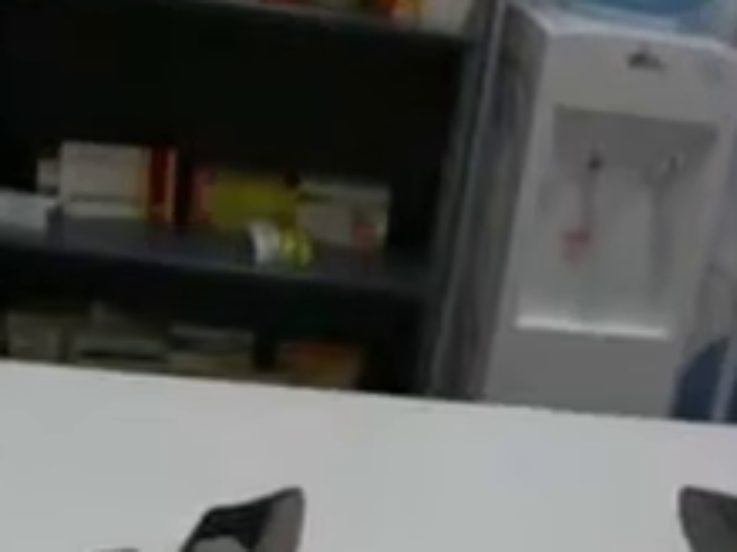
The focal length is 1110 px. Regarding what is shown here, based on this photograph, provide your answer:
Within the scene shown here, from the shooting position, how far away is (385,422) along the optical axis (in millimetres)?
551

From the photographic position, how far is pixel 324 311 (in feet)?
6.294

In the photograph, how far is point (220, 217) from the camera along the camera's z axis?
1.787 meters

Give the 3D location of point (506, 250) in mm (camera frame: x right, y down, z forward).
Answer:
(198, -36, 1563)

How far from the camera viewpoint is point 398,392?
1.945m

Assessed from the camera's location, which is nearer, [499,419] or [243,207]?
[499,419]

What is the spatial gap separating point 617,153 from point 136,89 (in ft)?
2.601

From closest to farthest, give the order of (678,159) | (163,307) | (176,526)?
1. (176,526)
2. (678,159)
3. (163,307)

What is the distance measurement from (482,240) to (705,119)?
38.2 cm

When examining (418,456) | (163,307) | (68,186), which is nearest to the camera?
(418,456)

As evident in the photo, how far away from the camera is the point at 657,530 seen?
491mm

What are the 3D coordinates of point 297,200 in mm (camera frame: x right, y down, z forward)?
(-110, -121, 1779)

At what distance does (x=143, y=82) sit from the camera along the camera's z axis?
71.52 inches

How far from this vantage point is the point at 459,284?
70.85 inches

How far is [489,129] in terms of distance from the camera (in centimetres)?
170.2

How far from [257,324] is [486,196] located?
1.619 ft

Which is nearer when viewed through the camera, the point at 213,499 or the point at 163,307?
the point at 213,499

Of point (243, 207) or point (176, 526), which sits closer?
point (176, 526)

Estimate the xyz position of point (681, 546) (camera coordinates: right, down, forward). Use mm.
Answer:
(138, 119, 481)

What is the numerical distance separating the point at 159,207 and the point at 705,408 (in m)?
0.963

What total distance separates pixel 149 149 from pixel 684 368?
972 millimetres

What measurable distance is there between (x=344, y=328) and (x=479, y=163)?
1.306 ft

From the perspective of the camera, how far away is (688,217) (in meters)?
1.566
